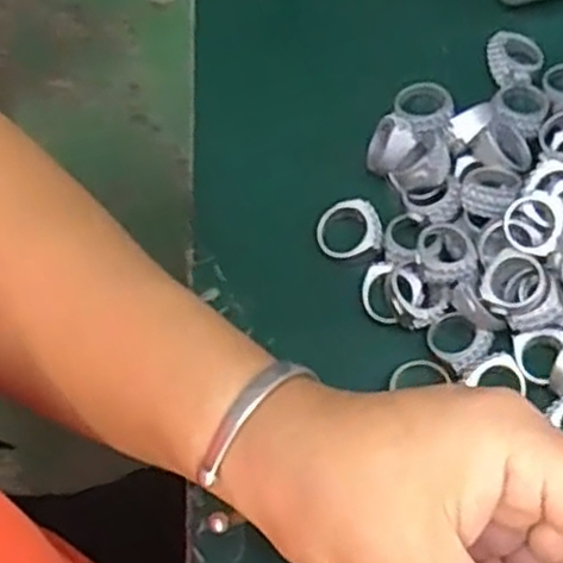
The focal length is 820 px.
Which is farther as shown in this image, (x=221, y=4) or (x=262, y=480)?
(x=221, y=4)

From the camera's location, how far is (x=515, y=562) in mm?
225

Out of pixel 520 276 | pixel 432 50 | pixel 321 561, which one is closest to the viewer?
pixel 321 561

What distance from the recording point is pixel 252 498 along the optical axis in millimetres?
216

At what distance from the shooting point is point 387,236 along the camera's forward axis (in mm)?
325

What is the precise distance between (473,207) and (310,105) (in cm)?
9.1

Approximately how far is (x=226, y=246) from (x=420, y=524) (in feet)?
0.569

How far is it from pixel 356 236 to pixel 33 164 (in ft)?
0.384

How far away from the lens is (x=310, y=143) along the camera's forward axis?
359mm

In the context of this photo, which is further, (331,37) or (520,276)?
(331,37)

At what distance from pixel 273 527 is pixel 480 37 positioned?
245mm

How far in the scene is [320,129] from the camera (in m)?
0.362

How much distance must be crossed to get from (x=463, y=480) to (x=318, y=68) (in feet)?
0.750

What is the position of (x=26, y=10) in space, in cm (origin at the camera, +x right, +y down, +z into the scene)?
(-39.0, -41.4, 147.8)

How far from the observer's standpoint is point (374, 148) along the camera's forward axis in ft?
1.111

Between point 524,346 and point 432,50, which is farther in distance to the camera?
point 432,50

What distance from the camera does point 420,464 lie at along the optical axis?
0.654ft

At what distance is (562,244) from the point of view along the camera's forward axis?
11.08 inches

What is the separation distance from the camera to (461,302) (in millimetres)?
304

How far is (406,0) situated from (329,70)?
1.85 inches

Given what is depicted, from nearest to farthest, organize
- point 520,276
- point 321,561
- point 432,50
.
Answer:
point 321,561 < point 520,276 < point 432,50

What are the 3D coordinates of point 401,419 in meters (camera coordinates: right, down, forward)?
(0.031, 0.035, 0.207)

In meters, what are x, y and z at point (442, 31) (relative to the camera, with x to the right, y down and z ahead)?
(0.071, -0.105, 0.372)
